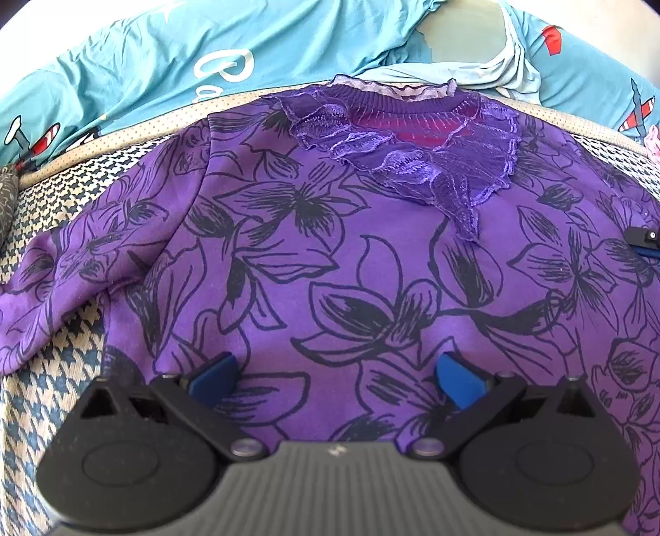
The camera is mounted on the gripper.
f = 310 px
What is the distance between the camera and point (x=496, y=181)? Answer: 0.214 metres
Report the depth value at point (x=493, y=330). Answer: 0.148 metres
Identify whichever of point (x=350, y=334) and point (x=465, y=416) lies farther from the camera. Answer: point (x=350, y=334)
